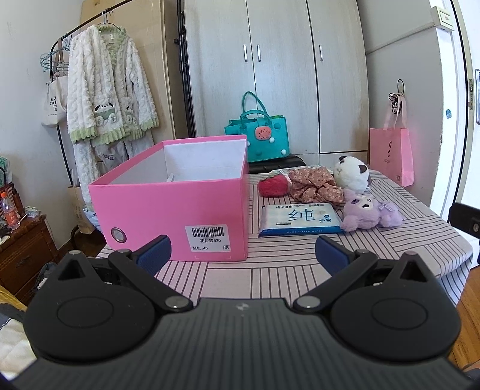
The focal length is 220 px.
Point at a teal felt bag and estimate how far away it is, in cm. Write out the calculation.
Position in the image: (260, 141)
Edge pixels: (239, 118), (288, 155)
Apparent size = sqrt((288 - 239)^2 + (155 - 118)^2) = 61 px
Physical size: about 29.4 cm
Distance from the camera = focal length * physical size / apparent size = 220 * 29.4 / 61 = 106.0 cm
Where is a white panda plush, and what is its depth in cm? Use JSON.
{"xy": [350, 174], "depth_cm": 36.7}
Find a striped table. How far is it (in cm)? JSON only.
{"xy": [300, 269], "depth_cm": 23.6}
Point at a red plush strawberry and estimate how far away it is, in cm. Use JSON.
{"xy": [273, 185], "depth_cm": 41.0}
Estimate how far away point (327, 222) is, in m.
0.295
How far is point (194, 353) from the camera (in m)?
0.037
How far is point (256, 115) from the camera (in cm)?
113.8
